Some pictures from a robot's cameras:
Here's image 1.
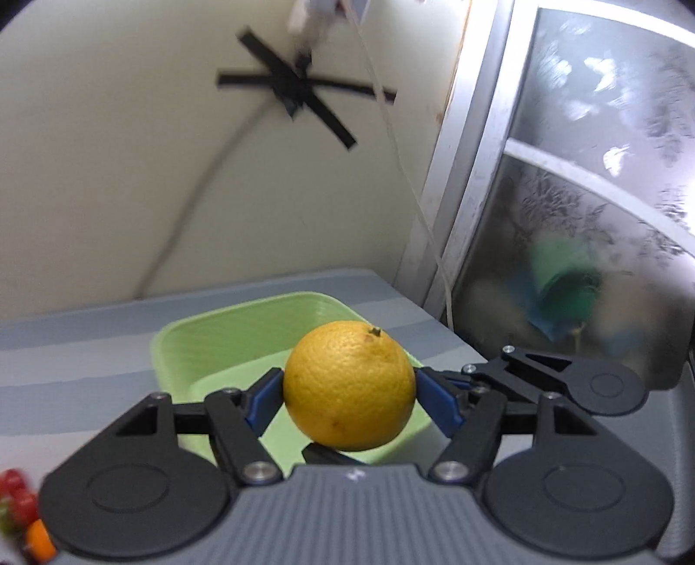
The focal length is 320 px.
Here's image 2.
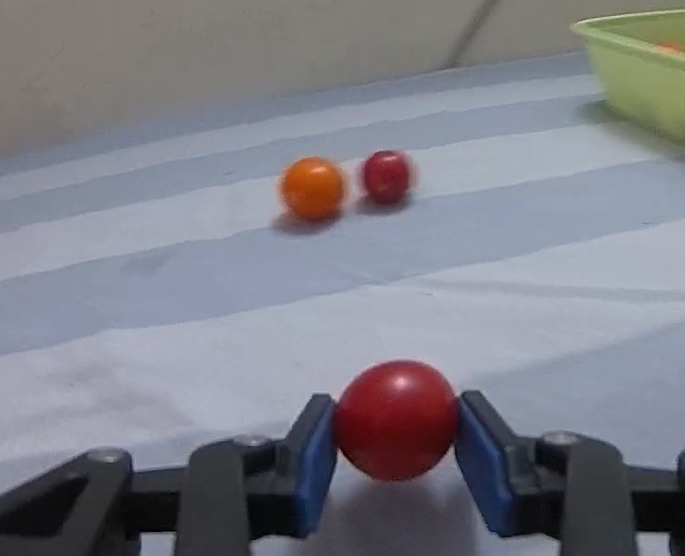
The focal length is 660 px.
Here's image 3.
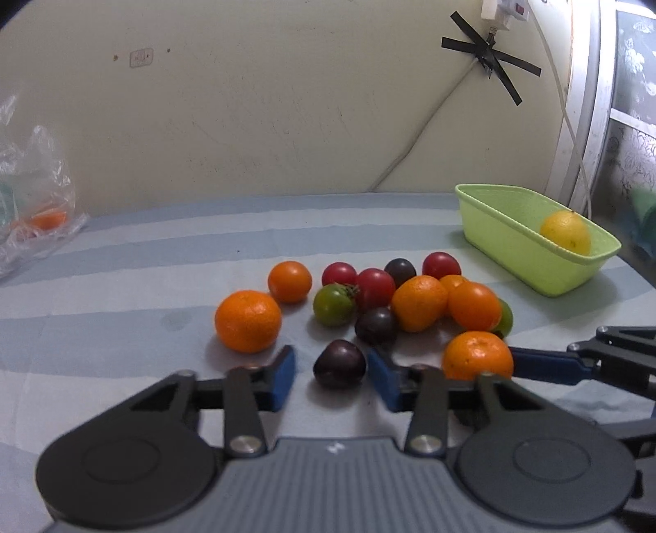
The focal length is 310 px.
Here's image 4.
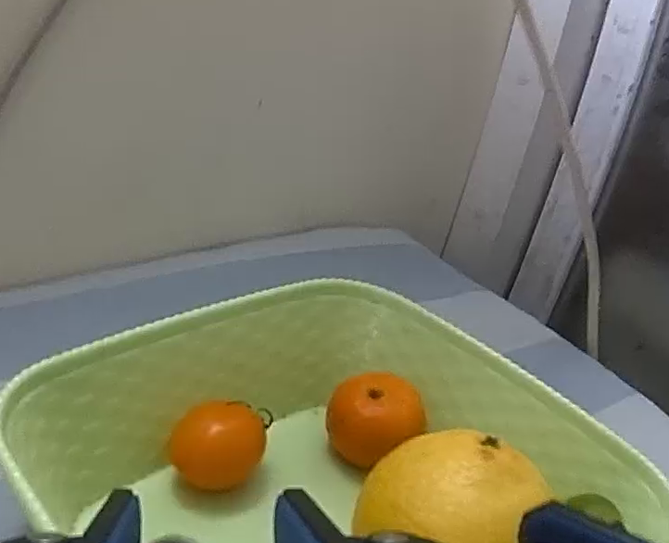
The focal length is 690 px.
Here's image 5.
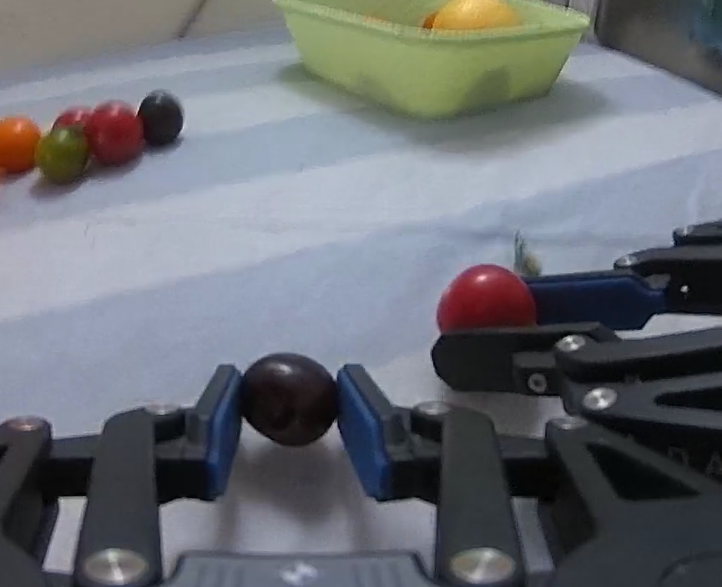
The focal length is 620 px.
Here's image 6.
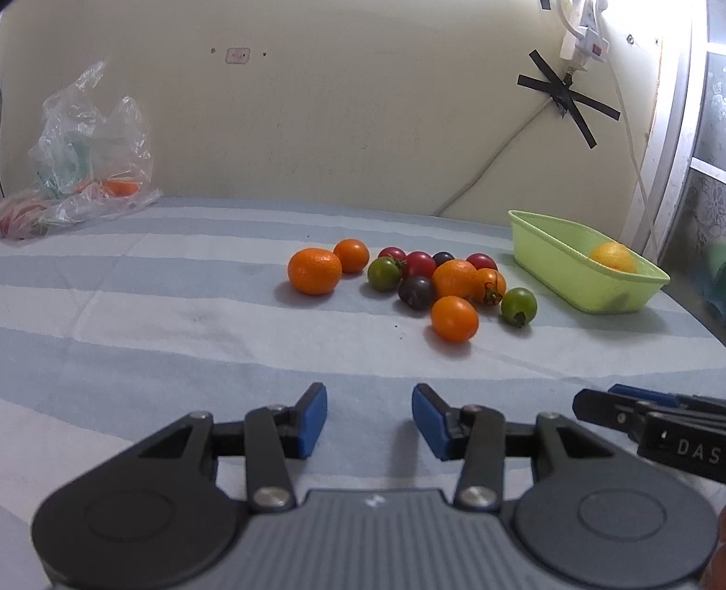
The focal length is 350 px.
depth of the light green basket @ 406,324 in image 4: 0.269 m
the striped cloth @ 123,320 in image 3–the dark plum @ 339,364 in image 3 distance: 0.155 m
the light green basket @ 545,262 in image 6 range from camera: 0.318 m
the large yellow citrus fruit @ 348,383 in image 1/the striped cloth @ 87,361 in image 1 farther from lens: The striped cloth
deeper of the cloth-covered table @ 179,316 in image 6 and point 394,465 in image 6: The cloth-covered table @ 179,316 in image 6
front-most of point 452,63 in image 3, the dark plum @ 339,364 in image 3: The dark plum @ 339,364 in image 3
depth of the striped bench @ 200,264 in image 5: 0.222 m
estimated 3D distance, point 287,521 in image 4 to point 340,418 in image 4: 0.116 m
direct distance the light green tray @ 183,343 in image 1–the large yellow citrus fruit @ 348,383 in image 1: 0.173 m
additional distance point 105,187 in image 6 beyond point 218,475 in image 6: 0.237 m
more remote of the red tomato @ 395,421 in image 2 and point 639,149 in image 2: Point 639,149 in image 2
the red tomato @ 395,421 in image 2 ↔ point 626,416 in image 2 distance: 0.081 m
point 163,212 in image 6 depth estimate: 0.380 m
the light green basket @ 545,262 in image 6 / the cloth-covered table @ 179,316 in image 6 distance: 0.326 m
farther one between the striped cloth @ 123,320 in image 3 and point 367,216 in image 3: Point 367,216 in image 3
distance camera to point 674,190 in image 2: 0.278 m
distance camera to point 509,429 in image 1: 0.083 m
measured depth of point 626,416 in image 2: 0.173 m
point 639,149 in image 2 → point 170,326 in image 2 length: 0.250 m
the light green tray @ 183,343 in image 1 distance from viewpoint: 0.220 m
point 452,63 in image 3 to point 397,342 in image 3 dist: 0.420 m
